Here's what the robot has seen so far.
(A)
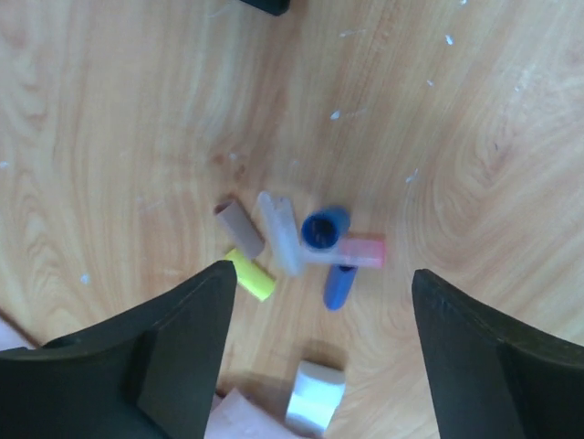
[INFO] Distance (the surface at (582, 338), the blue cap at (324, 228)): 5.5 in
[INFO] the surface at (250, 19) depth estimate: 5.5 in
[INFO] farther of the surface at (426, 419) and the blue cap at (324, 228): the surface at (426, 419)
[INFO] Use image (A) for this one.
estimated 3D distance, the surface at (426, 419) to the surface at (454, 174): 7.5 in
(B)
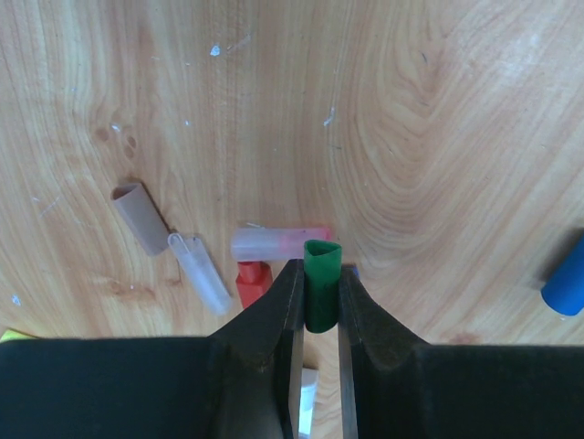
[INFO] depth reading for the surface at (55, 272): 8.4 in
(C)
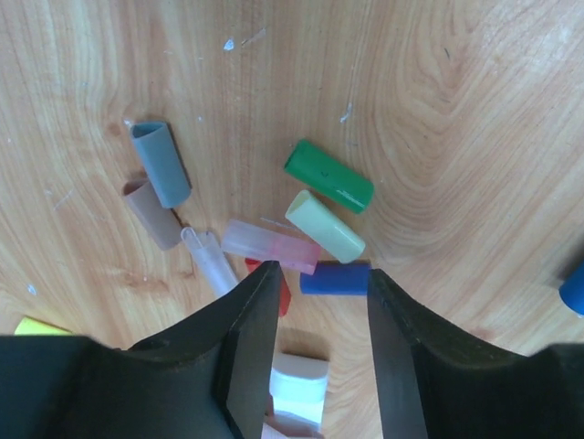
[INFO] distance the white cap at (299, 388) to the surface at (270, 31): 6.3 in
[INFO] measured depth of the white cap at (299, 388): 7.7 in
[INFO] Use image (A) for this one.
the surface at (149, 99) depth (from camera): 6.8 in
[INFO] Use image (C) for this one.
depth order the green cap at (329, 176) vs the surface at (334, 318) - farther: the surface at (334, 318)
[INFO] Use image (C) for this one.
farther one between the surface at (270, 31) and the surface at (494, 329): the surface at (494, 329)
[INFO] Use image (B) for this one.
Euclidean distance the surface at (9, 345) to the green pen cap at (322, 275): 3.7 in
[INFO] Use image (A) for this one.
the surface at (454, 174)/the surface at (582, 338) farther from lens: the surface at (582, 338)
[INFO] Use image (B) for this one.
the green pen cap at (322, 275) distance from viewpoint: 4.9 in
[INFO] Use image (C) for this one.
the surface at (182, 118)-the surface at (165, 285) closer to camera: the surface at (182, 118)
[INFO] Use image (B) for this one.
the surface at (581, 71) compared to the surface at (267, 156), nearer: the surface at (581, 71)
